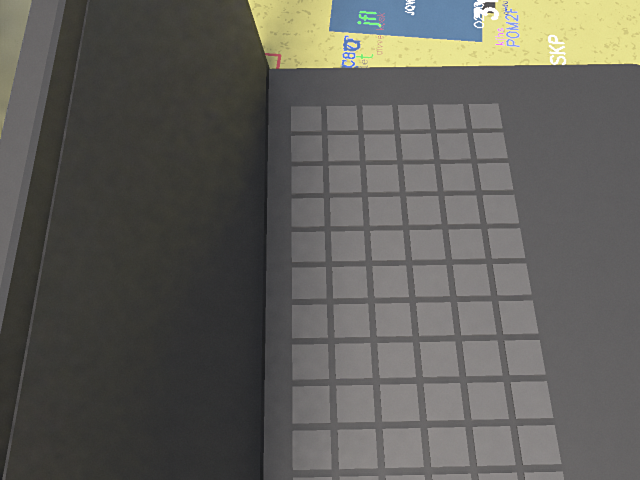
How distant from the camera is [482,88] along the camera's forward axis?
38.5 cm

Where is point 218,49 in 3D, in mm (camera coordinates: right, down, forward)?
(-40, -75, 278)

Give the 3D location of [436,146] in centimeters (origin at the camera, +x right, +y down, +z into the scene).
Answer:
(6.0, -4.9, 36.7)

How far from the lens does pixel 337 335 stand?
1.043 feet

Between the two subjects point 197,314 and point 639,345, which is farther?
point 639,345

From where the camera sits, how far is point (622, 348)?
1.039 feet

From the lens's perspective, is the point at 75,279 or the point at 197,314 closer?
the point at 75,279

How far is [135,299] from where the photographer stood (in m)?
0.17

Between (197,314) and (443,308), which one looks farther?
(443,308)

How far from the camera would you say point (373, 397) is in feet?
1.00

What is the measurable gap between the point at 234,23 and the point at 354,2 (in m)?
0.14

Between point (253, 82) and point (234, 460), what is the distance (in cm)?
18.0

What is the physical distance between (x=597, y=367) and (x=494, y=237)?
75 millimetres

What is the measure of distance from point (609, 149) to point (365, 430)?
19.5cm

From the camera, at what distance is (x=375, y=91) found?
38.4cm

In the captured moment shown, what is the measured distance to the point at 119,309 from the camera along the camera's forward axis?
0.16 m

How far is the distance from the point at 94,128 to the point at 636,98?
1.049ft

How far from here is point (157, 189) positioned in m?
0.20

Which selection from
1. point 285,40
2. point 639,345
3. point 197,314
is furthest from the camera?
point 285,40

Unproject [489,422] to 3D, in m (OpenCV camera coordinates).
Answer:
(0.072, 0.078, 0.301)

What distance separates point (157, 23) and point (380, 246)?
0.545 ft

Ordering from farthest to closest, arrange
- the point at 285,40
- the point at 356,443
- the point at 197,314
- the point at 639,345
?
the point at 285,40 > the point at 639,345 > the point at 356,443 > the point at 197,314

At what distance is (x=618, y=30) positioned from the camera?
42.1cm
